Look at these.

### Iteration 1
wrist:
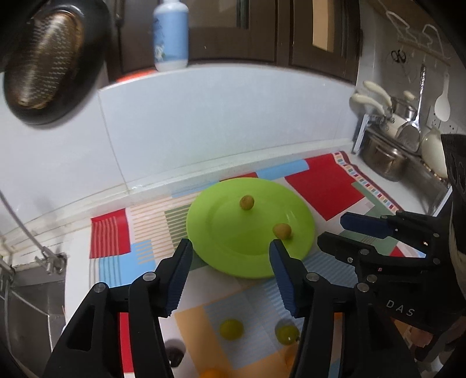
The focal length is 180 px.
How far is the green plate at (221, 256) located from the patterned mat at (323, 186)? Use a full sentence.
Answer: The real-world distance between the green plate at (221, 256) and the patterned mat at (323, 186) is approximately 297 mm.
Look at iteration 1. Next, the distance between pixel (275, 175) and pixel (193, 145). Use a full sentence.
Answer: distance from pixel (275, 175) to pixel (193, 145) is roughly 199 mm
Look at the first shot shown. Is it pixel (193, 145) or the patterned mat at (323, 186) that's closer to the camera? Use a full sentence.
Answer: Of the patterned mat at (323, 186) and pixel (193, 145), the one nearer the lens is pixel (193, 145).

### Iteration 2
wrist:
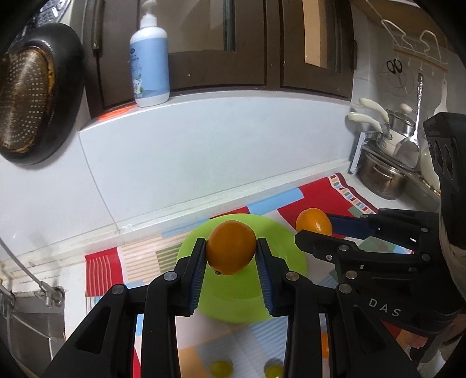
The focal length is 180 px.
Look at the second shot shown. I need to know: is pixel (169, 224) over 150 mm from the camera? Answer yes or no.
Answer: Yes
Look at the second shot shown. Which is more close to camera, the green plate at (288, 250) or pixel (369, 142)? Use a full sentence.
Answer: The green plate at (288, 250) and pixel (369, 142) differ in depth, and the closer of them is the green plate at (288, 250).

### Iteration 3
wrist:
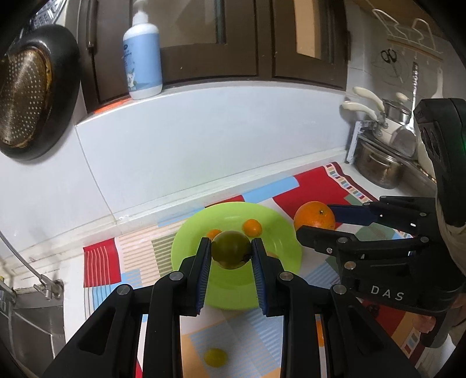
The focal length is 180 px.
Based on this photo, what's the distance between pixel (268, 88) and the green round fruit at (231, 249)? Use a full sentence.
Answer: Between pixel (268, 88) and the green round fruit at (231, 249), the distance is 313 mm.
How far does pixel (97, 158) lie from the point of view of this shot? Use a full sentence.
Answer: Pixel (97, 158) lies at roughly 227 mm from the camera.
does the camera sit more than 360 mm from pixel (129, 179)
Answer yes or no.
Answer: No
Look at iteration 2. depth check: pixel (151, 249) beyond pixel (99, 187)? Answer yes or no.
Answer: Yes
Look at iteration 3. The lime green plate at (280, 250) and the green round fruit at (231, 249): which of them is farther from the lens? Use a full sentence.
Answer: Measured from the camera, the farther of the lime green plate at (280, 250) and the green round fruit at (231, 249) is the lime green plate.
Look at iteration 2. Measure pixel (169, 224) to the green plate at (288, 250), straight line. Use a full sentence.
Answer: Measured in 3D, the distance from pixel (169, 224) to the green plate at (288, 250) is 229 mm.
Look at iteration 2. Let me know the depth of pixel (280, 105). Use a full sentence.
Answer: From the lens, pixel (280, 105) is about 307 mm away.
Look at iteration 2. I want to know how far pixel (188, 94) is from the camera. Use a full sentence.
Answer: The depth of pixel (188, 94) is 276 mm.
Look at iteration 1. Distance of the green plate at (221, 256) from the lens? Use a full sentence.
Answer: The camera is separated from the green plate at (221, 256) by 250 mm.
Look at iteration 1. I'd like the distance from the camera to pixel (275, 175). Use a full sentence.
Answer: The photo places pixel (275, 175) at a depth of 406 mm.
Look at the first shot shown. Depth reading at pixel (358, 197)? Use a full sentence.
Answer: The distance from the camera to pixel (358, 197) is 366 mm.
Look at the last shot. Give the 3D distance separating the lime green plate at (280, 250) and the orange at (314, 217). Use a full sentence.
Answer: The orange at (314, 217) lies at a distance from the lime green plate at (280, 250) of about 164 mm.
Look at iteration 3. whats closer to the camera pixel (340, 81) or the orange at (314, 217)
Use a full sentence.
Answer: Looking at pixel (340, 81) and the orange at (314, 217), what sits nearer the lens is the orange at (314, 217).
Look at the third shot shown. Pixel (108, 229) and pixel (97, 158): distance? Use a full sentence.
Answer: Measured in 3D, the distance from pixel (108, 229) to pixel (97, 158) is 147 mm.
